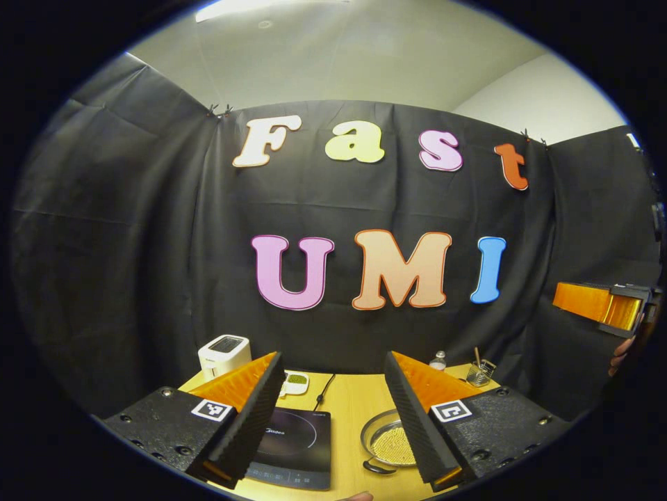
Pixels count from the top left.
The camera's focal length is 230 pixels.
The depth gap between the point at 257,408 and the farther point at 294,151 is 26.7 in.
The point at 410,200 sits 27.7 in from the camera.
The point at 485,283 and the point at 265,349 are 35.0 in apart.
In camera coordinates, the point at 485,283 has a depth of 26.9 in.
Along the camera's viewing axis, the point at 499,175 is 26.5 in out.
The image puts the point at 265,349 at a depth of 29.8 in.
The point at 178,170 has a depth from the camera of 28.1 in.
